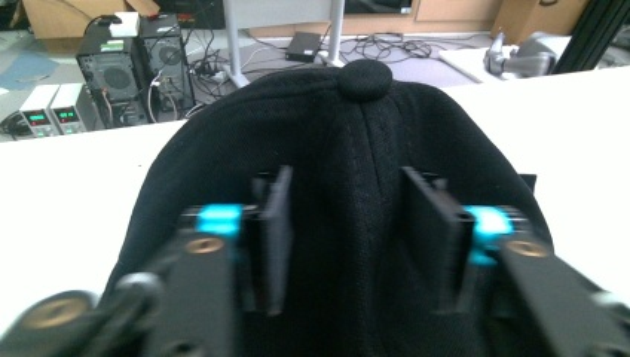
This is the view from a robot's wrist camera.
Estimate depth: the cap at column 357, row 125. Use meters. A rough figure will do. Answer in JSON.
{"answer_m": 0.10}

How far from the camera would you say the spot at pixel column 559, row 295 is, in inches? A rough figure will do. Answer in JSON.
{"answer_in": 2}

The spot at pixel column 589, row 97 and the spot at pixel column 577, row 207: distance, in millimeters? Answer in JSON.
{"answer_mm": 241}

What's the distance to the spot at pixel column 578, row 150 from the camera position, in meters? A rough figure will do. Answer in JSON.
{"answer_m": 0.28}

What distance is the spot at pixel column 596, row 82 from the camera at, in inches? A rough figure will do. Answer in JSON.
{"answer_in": 17}

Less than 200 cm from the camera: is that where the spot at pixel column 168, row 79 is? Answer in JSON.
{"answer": true}

